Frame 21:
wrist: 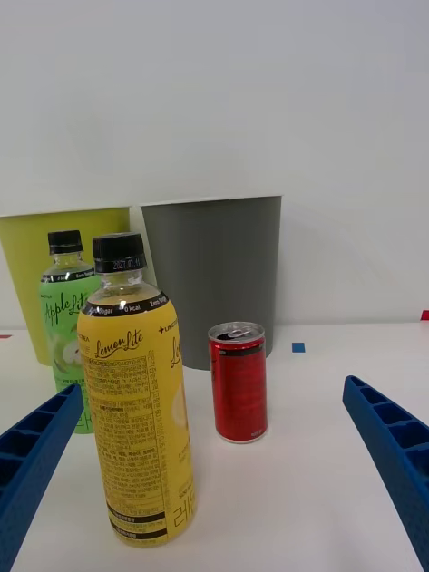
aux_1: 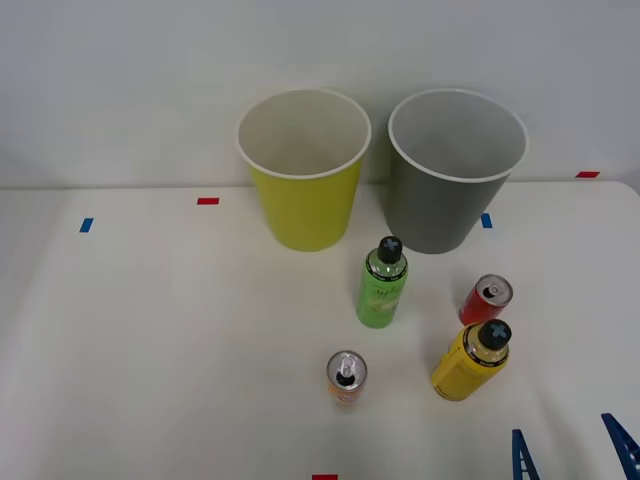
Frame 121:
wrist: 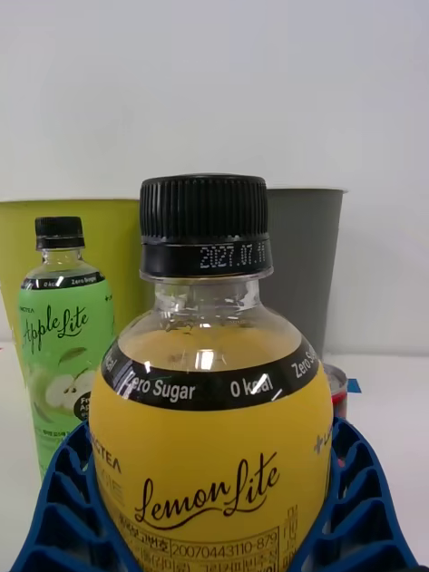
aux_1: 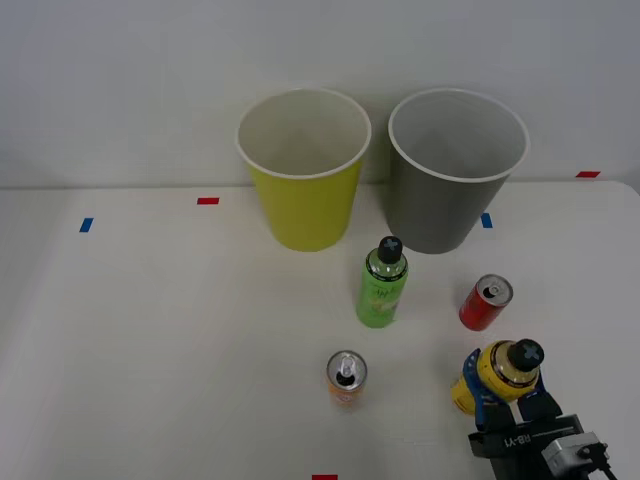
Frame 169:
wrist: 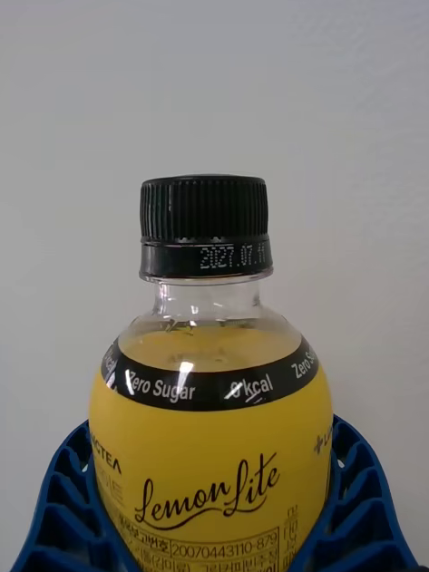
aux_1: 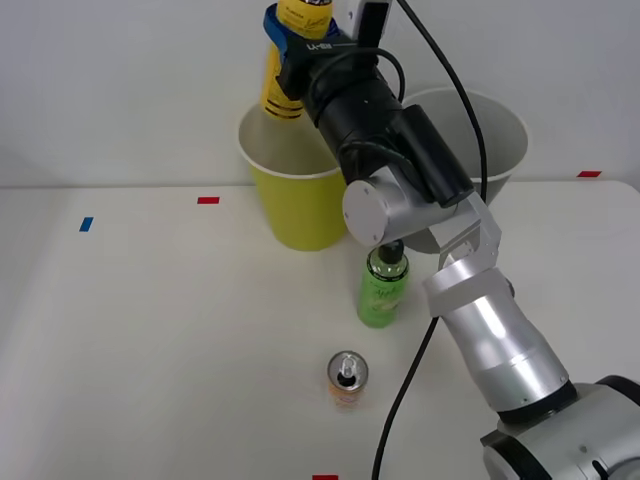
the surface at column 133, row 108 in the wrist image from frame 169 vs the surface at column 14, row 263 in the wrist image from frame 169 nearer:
The surface at column 133, row 108 in the wrist image from frame 169
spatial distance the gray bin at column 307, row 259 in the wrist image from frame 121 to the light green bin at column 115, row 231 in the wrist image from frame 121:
0.215 meters
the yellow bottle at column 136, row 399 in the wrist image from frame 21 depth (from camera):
0.210 meters
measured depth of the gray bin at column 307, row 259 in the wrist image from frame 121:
0.346 meters
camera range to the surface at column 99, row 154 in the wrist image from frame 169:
0.220 meters
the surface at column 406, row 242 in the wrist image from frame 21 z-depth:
0.587 meters
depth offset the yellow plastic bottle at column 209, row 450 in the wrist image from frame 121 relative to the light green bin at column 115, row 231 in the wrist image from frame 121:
-0.329 meters
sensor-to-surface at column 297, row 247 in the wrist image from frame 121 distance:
0.336 meters
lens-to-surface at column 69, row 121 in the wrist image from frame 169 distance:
0.223 meters
